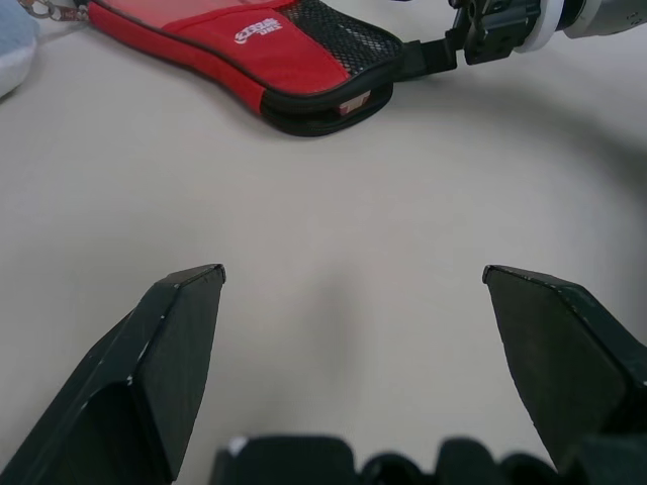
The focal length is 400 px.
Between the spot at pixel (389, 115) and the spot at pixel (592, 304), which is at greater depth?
It would be the spot at pixel (389, 115).
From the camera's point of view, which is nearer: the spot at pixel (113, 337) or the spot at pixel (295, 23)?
the spot at pixel (113, 337)
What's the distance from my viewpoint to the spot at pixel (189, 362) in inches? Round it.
The camera is 3 in from the spot at pixel (189, 362).
